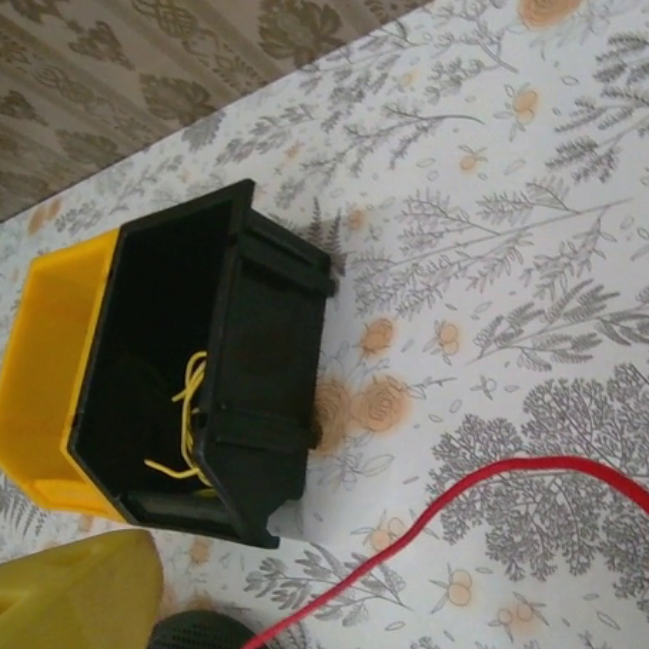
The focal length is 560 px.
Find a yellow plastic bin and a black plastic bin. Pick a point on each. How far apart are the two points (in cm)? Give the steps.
Yellow plastic bin: pixel (42, 378), depth ≈ 40.4 cm
Black plastic bin: pixel (244, 314), depth ≈ 27.6 cm
Gap across the image ≈ 19.0 cm
Depth gap = 40.4 - 27.6 = 12.8 cm
Total distance = √(gap across the image² + depth gap²) = √(19.0² + 12.8²) = 22.9 cm
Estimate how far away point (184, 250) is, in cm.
35.5
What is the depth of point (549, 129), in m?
0.28
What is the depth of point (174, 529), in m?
0.31
